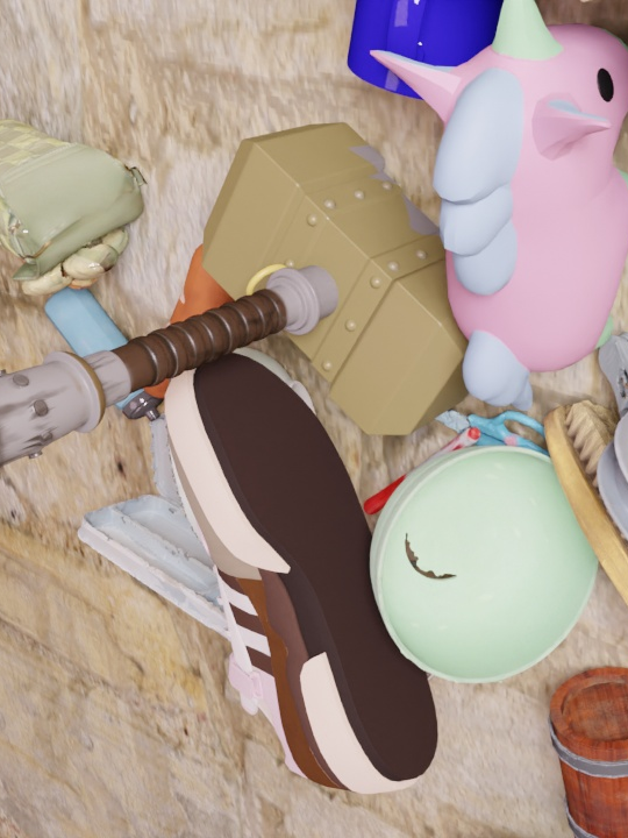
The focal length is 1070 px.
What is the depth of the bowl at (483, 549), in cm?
67.5
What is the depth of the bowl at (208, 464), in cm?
75.6
